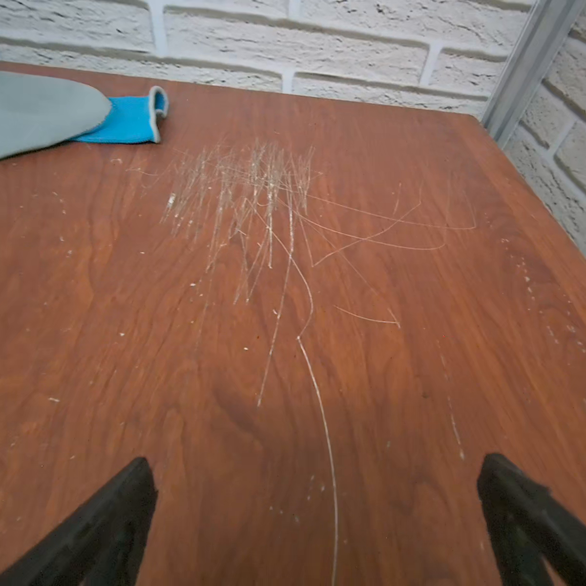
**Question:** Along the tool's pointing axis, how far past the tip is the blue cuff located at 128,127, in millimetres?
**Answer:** 260

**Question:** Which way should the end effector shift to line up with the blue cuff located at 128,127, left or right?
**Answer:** left

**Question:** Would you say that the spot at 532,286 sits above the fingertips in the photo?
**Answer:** yes

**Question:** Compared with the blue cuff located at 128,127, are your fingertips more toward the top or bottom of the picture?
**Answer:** bottom

